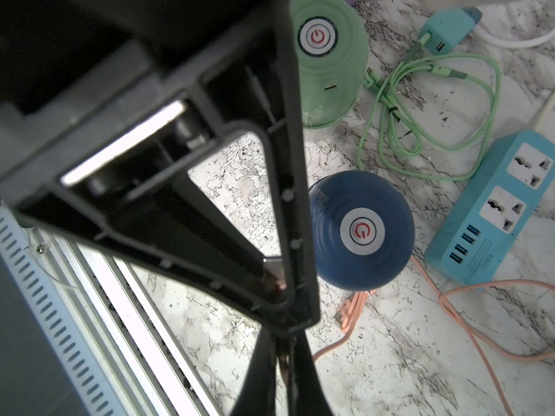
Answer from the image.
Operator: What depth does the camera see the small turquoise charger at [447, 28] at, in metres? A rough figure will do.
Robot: In this image, the depth of the small turquoise charger at [447, 28] is roughly 0.25 m.
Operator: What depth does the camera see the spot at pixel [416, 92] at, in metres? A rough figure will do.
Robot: In this image, the depth of the spot at pixel [416, 92] is roughly 0.27 m.
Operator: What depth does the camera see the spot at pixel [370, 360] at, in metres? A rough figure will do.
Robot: In this image, the depth of the spot at pixel [370, 360] is roughly 0.26 m.
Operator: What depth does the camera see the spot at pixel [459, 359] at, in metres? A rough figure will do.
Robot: In this image, the depth of the spot at pixel [459, 359] is roughly 0.25 m.
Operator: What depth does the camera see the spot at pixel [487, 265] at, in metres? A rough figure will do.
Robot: In this image, the depth of the spot at pixel [487, 265] is roughly 0.23 m.
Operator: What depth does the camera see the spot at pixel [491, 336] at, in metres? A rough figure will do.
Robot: In this image, the depth of the spot at pixel [491, 336] is roughly 0.25 m.
